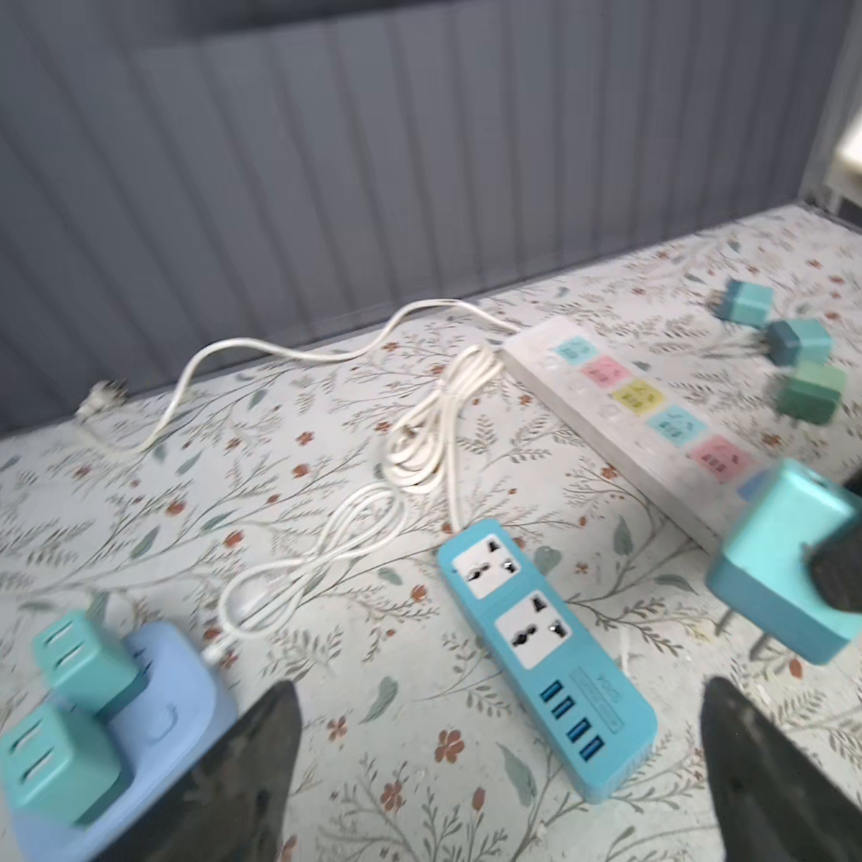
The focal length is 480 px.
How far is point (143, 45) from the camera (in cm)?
40.8
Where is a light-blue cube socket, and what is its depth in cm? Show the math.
Pixel: (802, 507)
Edges: (762, 629), (854, 495)
Apparent size = √((854 − 762)² + (629 − 495)²) = 163 px
Real size ≈ 4.9 cm
Depth = focal length × real size ÷ apparent size = 480 × 4.9 ÷ 163 = 14.4 cm
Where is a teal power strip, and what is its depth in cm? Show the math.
Pixel: (596, 716)
Edges: (508, 681), (587, 631)
Apparent size = √((587 − 508)² + (681 − 631)²) = 93 px
Real size ≈ 5.1 cm
Depth = focal length × real size ÷ apparent size = 480 × 5.1 ÷ 93 = 26.3 cm
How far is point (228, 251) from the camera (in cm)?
52.2
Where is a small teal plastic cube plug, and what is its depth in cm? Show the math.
Pixel: (84, 659)
Edges: (55, 622), (118, 710)
Apparent size = √((118 − 55)² + (710 − 622)²) = 108 px
Real size ≈ 5.7 cm
Depth = focal length × real size ÷ apparent size = 480 × 5.7 ÷ 108 = 25.3 cm
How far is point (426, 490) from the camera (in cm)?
40.0
